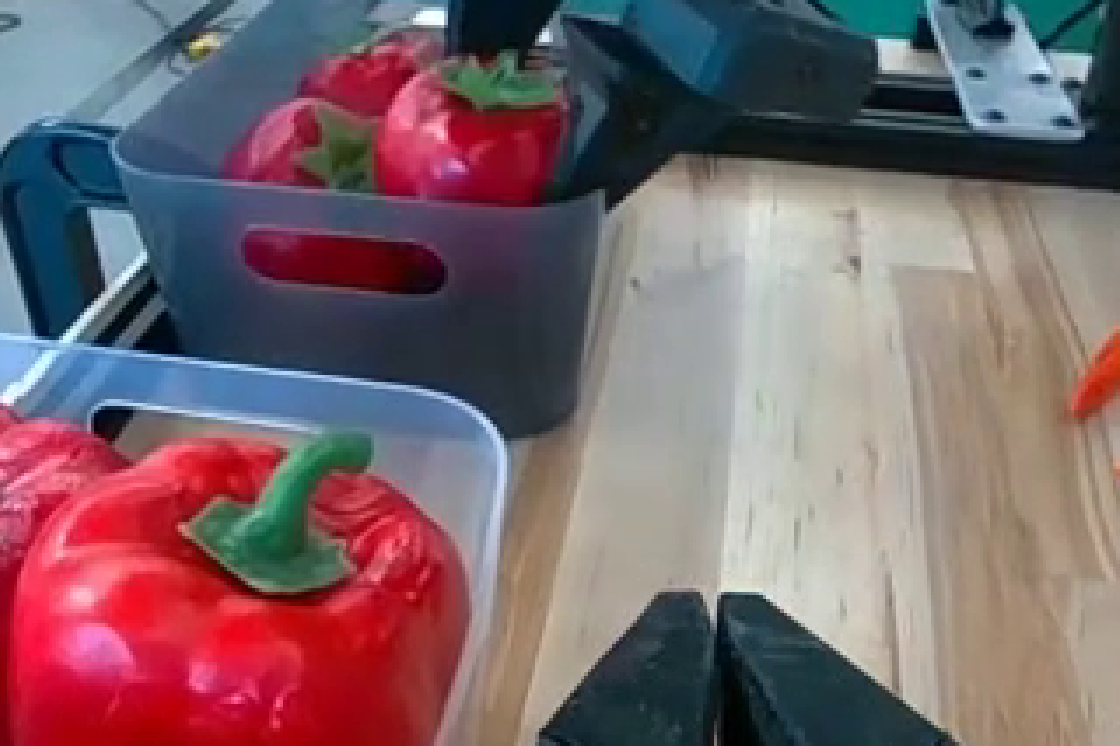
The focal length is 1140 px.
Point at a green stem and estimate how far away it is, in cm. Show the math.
Position in the image: (264, 544)
Endpoints: (270, 476), (337, 583)
Apparent span = √((337 − 270)² + (583 − 476)²) = 126 px
Actual span ≈ 2.1 cm
Distance = focal length × actual span ÷ apparent span = 1140 × 2.1 ÷ 126 = 19.0 cm
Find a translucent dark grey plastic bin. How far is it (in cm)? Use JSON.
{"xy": [481, 341], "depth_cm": 32.6}
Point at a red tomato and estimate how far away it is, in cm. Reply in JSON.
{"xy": [474, 131], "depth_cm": 32.3}
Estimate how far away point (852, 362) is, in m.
0.389
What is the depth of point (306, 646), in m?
0.173
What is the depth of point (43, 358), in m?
0.236
